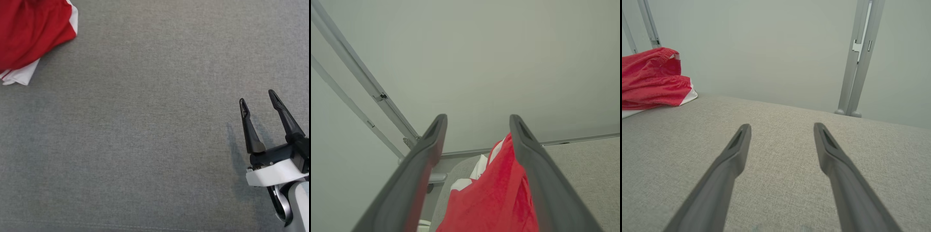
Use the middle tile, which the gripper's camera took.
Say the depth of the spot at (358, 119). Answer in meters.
Around 0.570 meters.

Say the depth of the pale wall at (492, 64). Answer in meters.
Around 0.503 meters.

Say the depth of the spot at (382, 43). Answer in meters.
Around 0.526 meters.

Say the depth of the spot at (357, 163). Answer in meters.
Around 0.534 meters.

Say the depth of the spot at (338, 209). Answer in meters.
Around 0.451 meters.

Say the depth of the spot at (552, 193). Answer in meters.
Around 0.058 meters.

